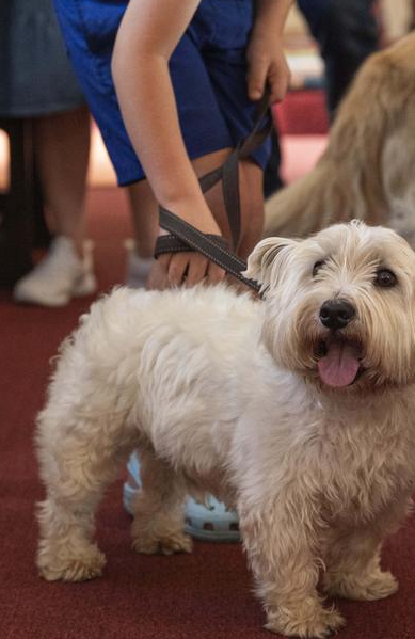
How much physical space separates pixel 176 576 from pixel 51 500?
21cm

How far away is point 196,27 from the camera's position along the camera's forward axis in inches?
80.2

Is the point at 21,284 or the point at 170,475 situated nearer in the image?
the point at 170,475

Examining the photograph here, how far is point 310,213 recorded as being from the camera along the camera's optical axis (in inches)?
105

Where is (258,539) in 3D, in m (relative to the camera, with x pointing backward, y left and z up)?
(-1.60, -0.06, -0.27)

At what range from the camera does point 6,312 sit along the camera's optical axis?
333 cm

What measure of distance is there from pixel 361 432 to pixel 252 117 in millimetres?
796

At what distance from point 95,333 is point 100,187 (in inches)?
136

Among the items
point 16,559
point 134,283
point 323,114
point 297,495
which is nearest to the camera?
point 297,495

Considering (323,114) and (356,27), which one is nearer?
(356,27)

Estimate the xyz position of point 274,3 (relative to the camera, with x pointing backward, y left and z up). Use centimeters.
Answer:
(-211, -11, 54)

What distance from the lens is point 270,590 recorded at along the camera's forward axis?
5.35 ft

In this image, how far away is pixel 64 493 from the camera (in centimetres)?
178

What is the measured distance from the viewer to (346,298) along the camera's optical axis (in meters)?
1.45

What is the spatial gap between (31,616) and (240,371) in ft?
1.42

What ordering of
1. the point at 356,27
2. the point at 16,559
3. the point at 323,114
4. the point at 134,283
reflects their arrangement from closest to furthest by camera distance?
the point at 16,559, the point at 134,283, the point at 356,27, the point at 323,114

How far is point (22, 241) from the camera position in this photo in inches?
141

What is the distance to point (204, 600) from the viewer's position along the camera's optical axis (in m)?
1.76

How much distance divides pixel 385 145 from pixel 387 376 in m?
1.24

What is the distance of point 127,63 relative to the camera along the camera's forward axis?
1.77 m

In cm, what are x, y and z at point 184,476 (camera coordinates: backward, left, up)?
(-181, 3, -22)

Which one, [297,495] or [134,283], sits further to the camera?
[134,283]

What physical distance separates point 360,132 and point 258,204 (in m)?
0.56
